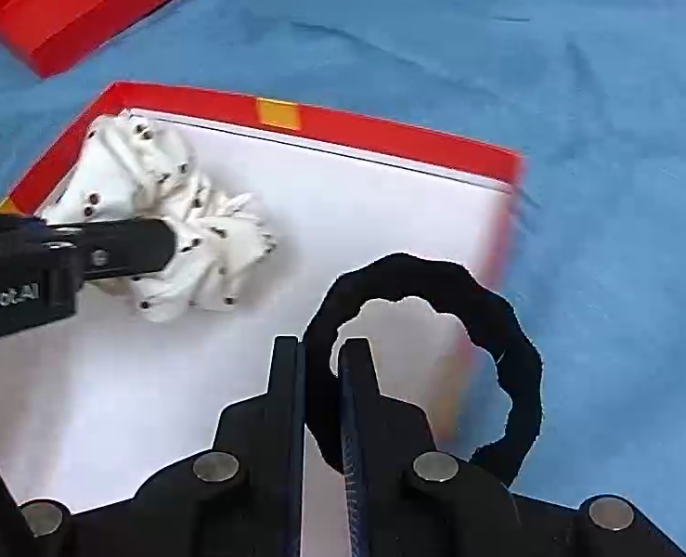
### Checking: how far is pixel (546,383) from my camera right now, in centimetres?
Estimated at 23.0 cm.

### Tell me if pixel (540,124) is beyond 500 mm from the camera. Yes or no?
No.

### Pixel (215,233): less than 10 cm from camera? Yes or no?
No.

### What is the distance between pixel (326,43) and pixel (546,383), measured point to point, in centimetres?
I get 26.3 cm.

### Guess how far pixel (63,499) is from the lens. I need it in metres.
I'd say 0.218 m.

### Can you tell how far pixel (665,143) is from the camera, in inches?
About 11.3 in from the camera.

